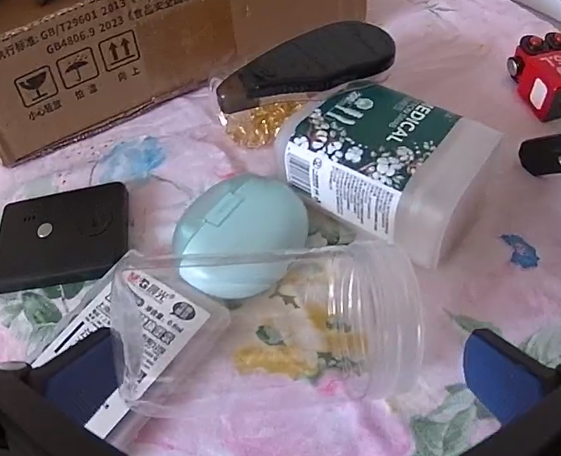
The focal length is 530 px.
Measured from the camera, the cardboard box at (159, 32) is 262 mm away.
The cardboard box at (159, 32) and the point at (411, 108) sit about 140 mm from each other.
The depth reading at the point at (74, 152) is 275 mm.
